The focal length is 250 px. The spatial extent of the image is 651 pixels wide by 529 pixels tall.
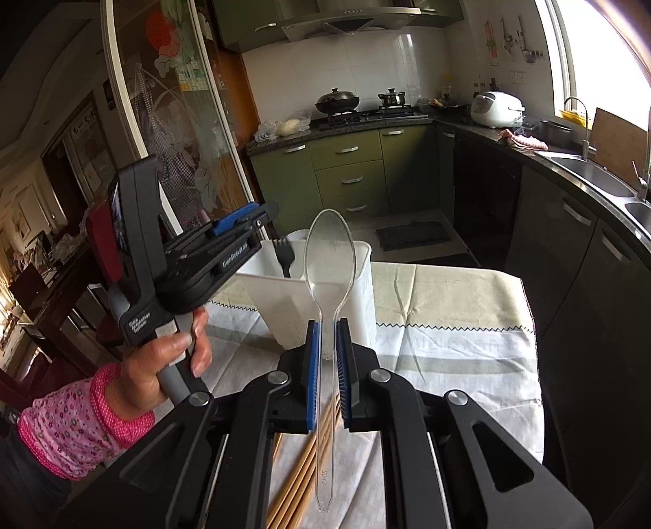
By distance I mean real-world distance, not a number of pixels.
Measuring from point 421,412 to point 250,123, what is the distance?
209.6 cm

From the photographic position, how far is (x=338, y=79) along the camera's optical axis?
62.86 inches

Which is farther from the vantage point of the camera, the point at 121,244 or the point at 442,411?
the point at 121,244

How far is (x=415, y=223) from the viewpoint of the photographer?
1776 millimetres

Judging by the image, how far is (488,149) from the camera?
0.838 metres

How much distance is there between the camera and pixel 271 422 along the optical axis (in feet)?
0.208

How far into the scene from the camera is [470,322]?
1.040 ft

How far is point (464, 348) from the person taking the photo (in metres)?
0.290

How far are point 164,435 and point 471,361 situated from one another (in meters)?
0.336

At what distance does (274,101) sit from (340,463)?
222.9cm

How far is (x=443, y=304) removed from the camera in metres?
0.356

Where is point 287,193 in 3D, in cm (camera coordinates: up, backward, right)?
(53.2, -170.9, -25.7)

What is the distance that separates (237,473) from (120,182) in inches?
5.79

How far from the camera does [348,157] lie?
1.532m

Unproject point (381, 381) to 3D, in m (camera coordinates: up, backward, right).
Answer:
(-0.037, -0.075, 0.019)

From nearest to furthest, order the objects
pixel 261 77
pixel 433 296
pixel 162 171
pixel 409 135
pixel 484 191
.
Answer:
pixel 433 296
pixel 162 171
pixel 484 191
pixel 409 135
pixel 261 77

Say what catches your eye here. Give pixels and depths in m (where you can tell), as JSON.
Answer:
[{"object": "fork", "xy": [285, 256], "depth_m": 0.297}, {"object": "tablecloth", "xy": [456, 350], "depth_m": 0.292}, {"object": "bin", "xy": [285, 309], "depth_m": 0.272}, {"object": "clear plastic spoon", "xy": [330, 252]}]
